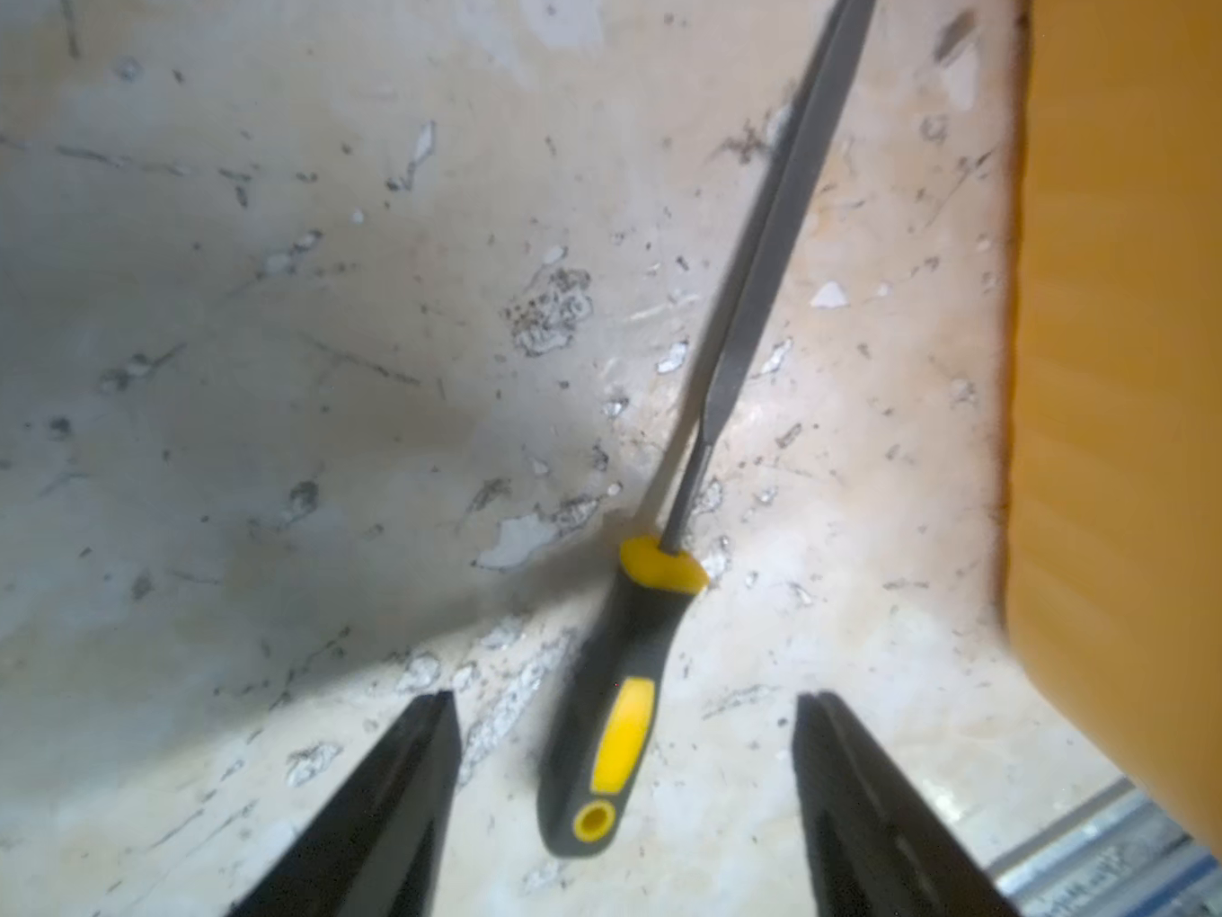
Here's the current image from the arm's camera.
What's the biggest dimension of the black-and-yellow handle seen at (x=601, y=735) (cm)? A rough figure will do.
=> Probably 6 cm.
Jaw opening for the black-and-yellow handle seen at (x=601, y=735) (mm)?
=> Roughly 18 mm.
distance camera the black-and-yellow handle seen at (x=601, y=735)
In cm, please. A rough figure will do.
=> Depth: 11 cm.
